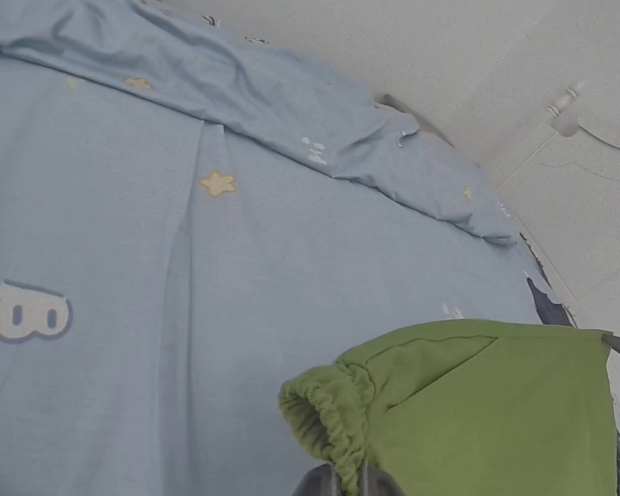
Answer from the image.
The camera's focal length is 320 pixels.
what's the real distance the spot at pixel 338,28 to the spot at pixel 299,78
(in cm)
About 96.0 cm.
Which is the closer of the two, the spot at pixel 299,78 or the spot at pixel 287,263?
The spot at pixel 287,263 is nearer.
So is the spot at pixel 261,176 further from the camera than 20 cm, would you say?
yep
